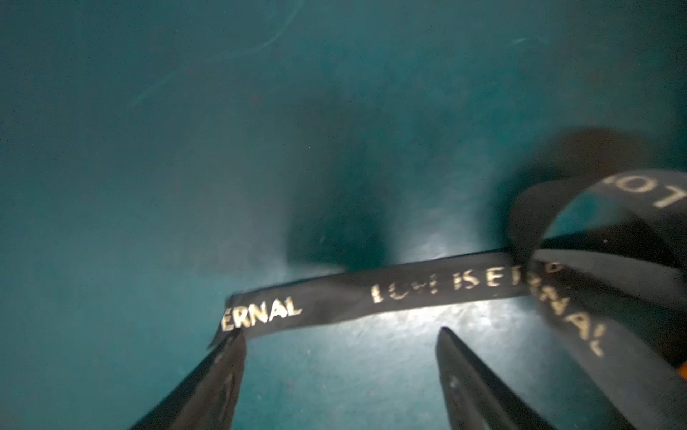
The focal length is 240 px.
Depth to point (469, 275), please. 4.8 in
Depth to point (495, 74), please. 4.2 in
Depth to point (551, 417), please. 5.4 in
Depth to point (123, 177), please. 4.9 in
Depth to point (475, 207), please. 4.7 in
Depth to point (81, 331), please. 5.6 in
